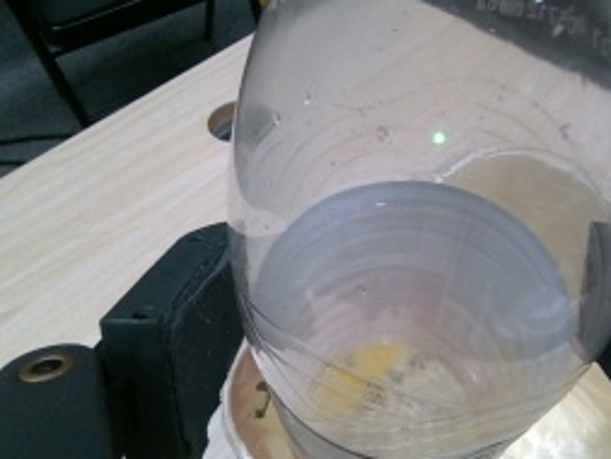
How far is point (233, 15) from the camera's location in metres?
1.580

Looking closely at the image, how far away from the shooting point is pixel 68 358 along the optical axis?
0.069m

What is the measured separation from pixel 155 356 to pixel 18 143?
1494 mm

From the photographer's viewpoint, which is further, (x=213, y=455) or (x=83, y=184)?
(x=83, y=184)

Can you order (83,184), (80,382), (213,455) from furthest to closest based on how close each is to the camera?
(83,184), (213,455), (80,382)

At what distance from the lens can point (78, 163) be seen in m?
0.428

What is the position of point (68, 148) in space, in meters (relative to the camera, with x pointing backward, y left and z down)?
(-0.439, 0.184, -0.064)

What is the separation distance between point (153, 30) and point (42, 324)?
140.2 centimetres

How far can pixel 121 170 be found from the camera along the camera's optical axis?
418 millimetres

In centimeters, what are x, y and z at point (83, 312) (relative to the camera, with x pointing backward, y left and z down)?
(-34.8, 13.8, 5.2)

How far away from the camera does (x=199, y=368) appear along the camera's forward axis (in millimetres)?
79

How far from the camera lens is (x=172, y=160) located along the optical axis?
420mm

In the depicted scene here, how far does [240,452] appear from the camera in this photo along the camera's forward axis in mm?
147

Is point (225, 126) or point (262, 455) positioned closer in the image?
point (262, 455)

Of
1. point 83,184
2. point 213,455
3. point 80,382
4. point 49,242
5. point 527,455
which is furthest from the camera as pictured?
point 83,184

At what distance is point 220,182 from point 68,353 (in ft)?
1.102

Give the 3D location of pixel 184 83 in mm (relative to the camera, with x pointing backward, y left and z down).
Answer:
(-475, 104, -128)

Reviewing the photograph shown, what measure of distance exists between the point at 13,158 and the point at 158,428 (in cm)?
145.9

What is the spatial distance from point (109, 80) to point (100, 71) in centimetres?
5.7

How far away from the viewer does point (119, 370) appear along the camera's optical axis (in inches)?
2.84

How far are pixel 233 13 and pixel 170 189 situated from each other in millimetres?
1335

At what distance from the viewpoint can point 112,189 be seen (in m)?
0.408
